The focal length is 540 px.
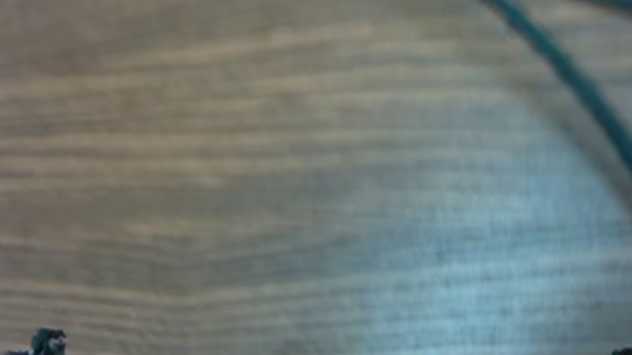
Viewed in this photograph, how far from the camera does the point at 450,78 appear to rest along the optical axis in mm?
164

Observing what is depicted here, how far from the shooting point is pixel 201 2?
0.688ft

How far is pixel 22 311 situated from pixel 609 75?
0.206m

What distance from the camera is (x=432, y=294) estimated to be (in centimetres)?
14.6

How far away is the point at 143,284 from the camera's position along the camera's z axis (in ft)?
0.588

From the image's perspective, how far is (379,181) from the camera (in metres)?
0.162

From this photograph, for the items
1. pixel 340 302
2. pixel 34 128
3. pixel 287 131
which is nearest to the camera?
pixel 340 302

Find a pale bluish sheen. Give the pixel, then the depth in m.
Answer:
(486,279), 0.142 m

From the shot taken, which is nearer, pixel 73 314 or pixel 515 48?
pixel 515 48

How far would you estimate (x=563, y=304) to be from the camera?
0.439 ft

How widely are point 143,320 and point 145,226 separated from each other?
3.1 cm

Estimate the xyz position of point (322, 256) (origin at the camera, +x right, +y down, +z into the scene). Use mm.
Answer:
(2, 23, 161)

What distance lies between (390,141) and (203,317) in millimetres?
79

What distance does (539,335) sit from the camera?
0.437 ft

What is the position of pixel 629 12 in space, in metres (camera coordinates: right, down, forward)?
(0.091, -0.048, 0.150)

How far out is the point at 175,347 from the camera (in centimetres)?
16.8

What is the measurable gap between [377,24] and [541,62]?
0.180 feet

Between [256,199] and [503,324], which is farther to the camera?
[256,199]
